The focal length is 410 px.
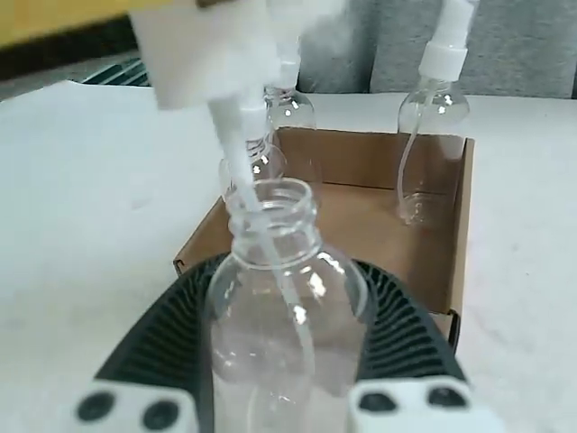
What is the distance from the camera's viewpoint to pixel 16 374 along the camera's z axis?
0.271 metres

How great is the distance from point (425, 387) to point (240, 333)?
0.183ft

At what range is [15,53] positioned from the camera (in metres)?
0.068

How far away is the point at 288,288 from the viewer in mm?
115

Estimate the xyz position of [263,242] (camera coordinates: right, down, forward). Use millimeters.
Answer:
(-9, 7, 113)

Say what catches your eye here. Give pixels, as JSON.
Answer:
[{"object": "clear open-necked bottle", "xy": [287, 334]}, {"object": "brown cardboard box", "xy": [352, 216]}]

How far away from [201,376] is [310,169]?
267 mm

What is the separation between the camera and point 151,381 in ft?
0.276

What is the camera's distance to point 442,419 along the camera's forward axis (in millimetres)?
73

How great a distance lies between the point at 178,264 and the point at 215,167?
229 mm

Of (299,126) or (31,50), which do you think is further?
(299,126)

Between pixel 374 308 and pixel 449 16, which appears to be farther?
pixel 449 16

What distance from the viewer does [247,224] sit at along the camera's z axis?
0.110 meters

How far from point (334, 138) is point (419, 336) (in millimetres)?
276

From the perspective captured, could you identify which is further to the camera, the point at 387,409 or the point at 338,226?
the point at 338,226

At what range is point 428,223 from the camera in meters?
0.324

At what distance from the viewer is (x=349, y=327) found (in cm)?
11.4

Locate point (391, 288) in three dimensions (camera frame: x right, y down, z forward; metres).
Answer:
(0.027, 0.020, 0.116)
